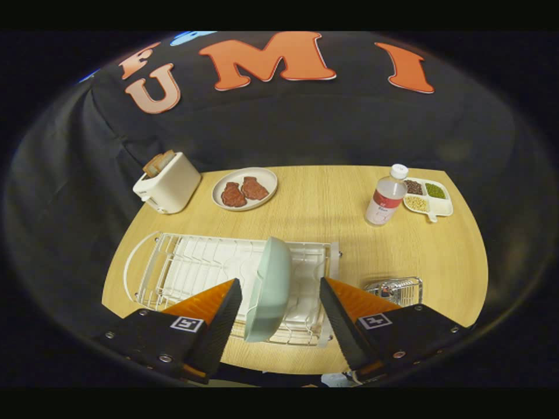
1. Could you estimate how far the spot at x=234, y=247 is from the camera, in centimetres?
41.0 cm.
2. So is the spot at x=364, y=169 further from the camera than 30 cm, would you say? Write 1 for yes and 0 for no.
1
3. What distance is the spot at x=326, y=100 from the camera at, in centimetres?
39.1 cm.
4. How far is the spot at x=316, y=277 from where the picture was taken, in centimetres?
32.7 cm.
